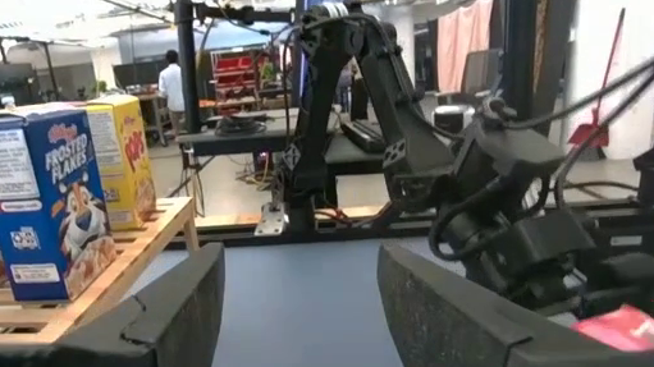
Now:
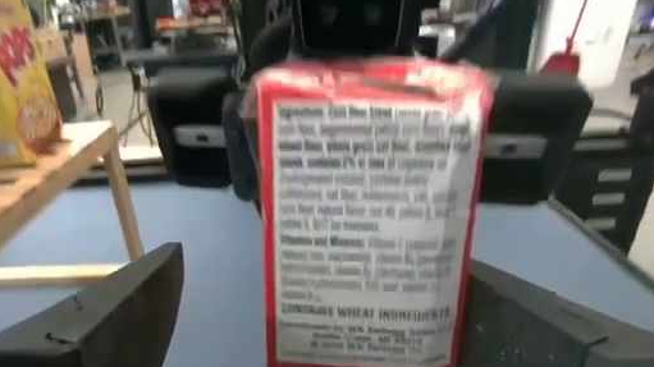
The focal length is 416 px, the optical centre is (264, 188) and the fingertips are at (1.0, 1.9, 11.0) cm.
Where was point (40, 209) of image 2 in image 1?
[150, 261]
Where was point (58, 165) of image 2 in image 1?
[160, 229]
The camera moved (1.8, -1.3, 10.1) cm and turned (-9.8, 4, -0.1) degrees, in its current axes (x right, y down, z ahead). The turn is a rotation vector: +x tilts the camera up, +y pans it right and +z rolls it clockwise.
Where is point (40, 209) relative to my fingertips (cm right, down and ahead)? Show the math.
In image 1: (150, 261)
Lens distortion: small
Corrected for the turn = (150, 261) rotated by (9.8, -4, 0.1) degrees = (120, 190)
Parallax in x = 120 - 40 = 80 px
Pixels from centre = 120 - 264 = -144 px
Depth = (focal length × move right - pixels from centre × move ahead) / parallax = (416 × 1.8 - (-144) × 10.1) / 80 = (748.8 - (-1454.4)) / 80 = 2203.2 / 80 = 27.5 cm
Right of the camera = (x - centre x) × depth / focal length = (40 - 264) × 27.5 / 416 = -14.8 cm
Down from the camera = (y - centre y) × depth / focal length = (209 - 188) × 27.5 / 416 = 1.4 cm
From the fingertips = (right, down, depth) - fingertips = (-14.8, 1.4, 27.5) - (1.0, 1.9, 11.0) = (-15.8, -0.5, 16.5) cm
Between the fingers? no
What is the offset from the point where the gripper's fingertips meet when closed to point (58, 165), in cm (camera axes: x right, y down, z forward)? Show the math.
In image 1: (160, 229)
Lens distortion: small
Corrected for the turn = (160, 229) rotated by (9.8, -4, 0.1) degrees = (129, 158)
Parallax in x = 129 - 58 = 71 px
Pixels from centre = 129 - 264 = -135 px
Depth = (focal length × move right - pixels from centre × move ahead) / parallax = (416 × 1.8 - (-135) × 10.1) / 71 = (748.8 - (-1363.5)) / 71 = 2112.3 / 71 = 29.8 cm
Right of the camera = (x - centre x) × depth / focal length = (58 - 264) × 29.8 / 416 = -14.8 cm
Down from the camera = (y - centre y) × depth / focal length = (165 - 188) × 29.8 / 416 = -1.6 cm
From the fingertips = (right, down, depth) - fingertips = (-14.8, -1.6, 29.8) - (1.0, 1.9, 11.0) = (-15.8, -3.5, 18.8) cm
Between the fingers? no
